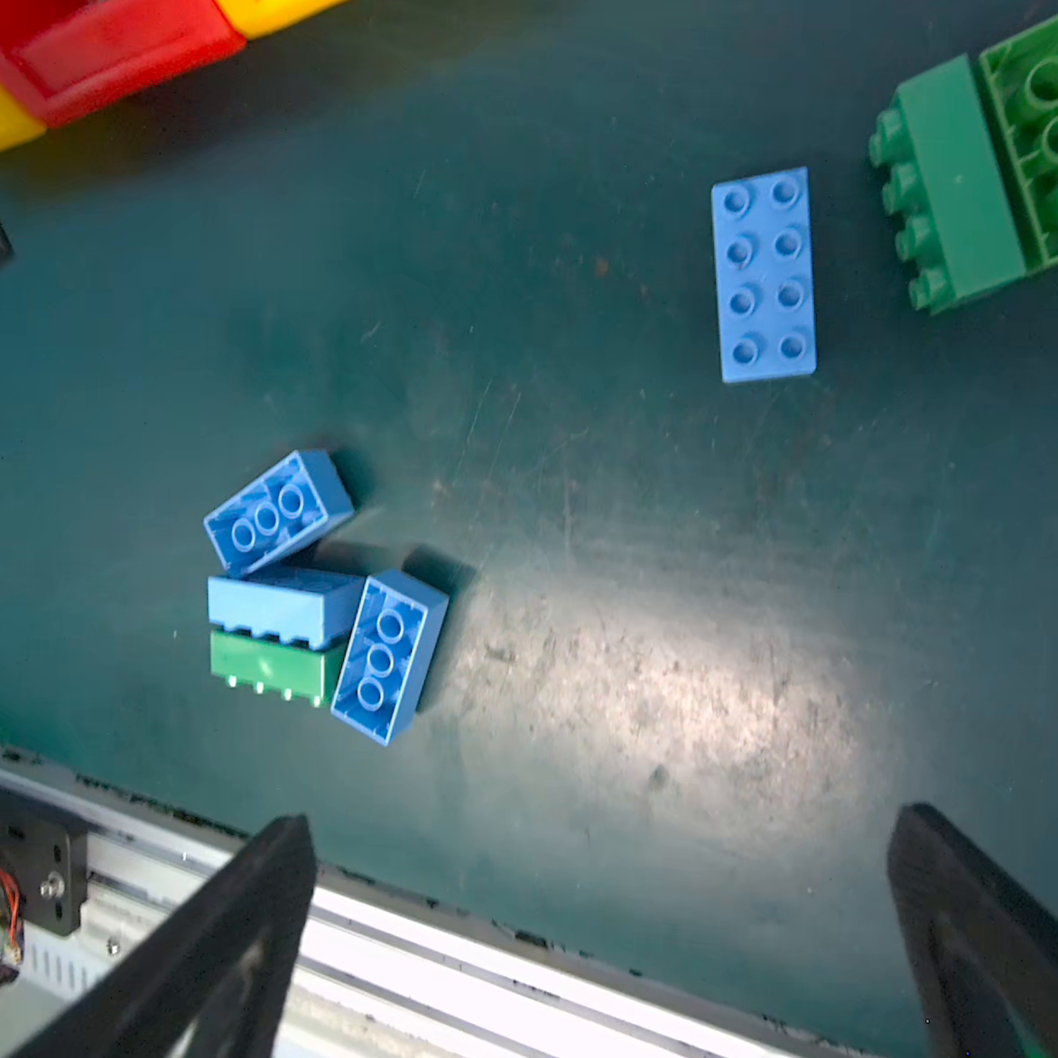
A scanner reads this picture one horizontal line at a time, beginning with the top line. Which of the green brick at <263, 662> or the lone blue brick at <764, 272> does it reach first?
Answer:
the lone blue brick
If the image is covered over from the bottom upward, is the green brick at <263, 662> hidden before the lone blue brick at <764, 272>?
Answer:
yes
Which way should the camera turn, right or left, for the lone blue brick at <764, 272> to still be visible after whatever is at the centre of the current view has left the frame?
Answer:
right
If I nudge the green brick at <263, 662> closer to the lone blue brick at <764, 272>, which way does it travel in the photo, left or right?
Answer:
right
